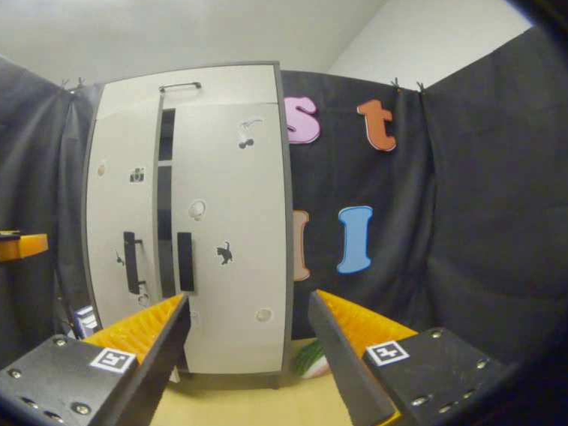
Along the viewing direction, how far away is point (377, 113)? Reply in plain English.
Close to 99.0 centimetres.

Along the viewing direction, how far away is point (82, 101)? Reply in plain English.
Close to 68.8 centimetres.

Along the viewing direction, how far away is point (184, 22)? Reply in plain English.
Close to 125.9 centimetres.

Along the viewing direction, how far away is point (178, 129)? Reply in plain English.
Close to 50.2 centimetres.

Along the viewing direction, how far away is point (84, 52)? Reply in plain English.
Close to 111.0 centimetres.

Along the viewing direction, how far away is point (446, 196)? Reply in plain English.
Close to 96.0 centimetres.

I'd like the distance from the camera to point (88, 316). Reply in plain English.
About 58.5 centimetres from the camera.

